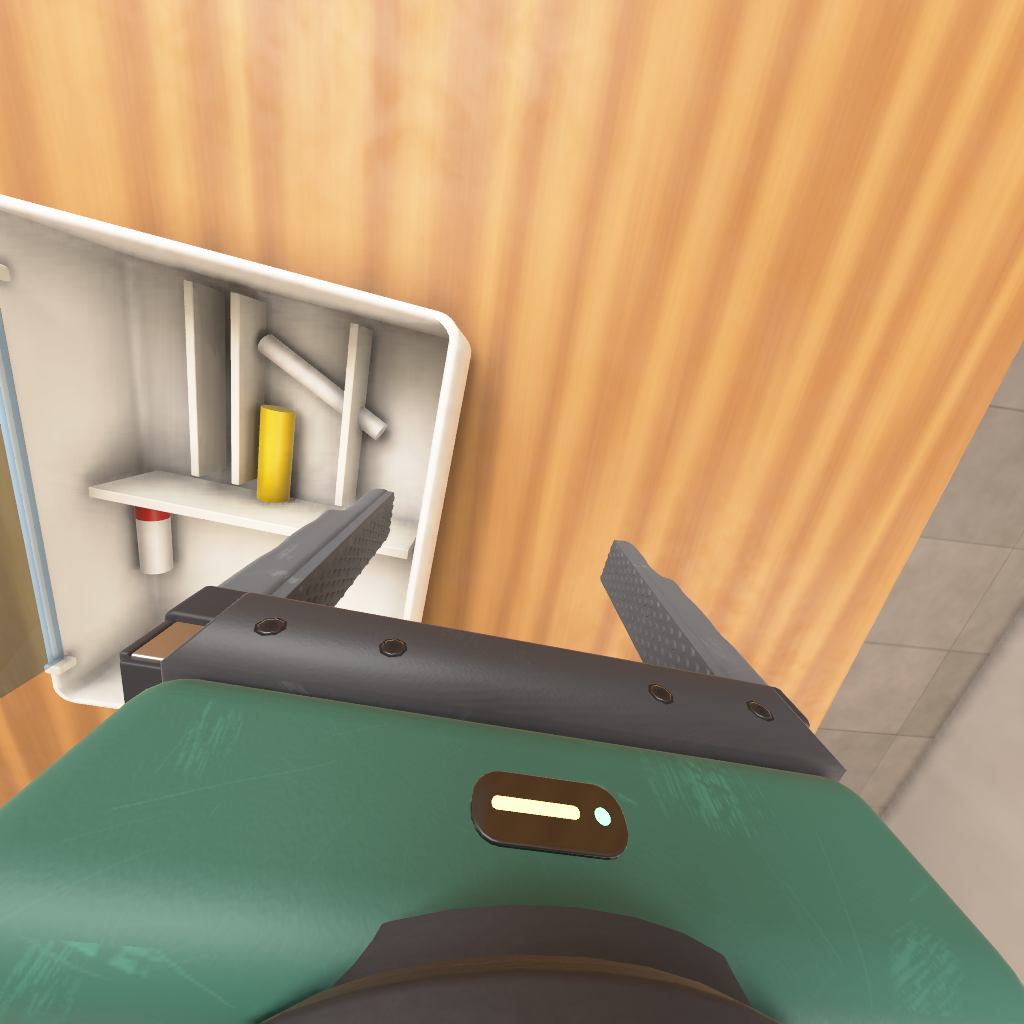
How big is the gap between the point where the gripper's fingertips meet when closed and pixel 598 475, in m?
0.181

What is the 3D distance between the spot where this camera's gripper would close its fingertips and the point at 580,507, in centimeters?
17.8

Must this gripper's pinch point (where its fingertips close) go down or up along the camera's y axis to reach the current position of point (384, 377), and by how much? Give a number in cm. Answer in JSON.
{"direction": "up", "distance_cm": 12.2}

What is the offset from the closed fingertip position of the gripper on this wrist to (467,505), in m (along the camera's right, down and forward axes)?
(-0.037, -0.019, 0.159)

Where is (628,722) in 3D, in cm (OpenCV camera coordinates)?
(1.9, 3.5, 6.1)

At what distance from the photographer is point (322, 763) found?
43mm

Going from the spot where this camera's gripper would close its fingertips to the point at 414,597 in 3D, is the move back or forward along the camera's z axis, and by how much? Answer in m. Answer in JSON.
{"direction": "forward", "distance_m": 0.082}

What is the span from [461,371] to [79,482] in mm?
289

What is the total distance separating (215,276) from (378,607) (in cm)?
29.4

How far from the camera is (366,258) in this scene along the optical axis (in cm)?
27.8

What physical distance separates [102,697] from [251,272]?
347mm

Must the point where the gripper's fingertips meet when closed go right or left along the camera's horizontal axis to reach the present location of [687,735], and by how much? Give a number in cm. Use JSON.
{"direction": "right", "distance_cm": 3.4}

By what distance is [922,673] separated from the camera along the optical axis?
55.02 inches

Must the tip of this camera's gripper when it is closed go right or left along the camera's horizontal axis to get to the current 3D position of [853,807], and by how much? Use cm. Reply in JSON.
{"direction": "right", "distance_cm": 5.6}

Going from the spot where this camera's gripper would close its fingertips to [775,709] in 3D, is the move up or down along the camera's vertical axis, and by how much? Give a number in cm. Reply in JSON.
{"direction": "down", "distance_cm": 2.6}

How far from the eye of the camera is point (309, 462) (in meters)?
0.318

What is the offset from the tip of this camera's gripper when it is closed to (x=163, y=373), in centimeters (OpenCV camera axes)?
(-27.3, -12.3, 10.6)

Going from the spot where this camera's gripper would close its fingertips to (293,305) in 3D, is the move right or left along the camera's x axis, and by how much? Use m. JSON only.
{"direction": "left", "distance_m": 0.161}

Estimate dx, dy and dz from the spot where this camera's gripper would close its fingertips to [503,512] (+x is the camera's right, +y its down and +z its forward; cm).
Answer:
(-0.3, -1.3, 16.2)

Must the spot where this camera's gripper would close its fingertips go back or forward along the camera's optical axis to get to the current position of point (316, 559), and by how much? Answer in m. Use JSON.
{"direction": "back", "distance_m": 0.080}
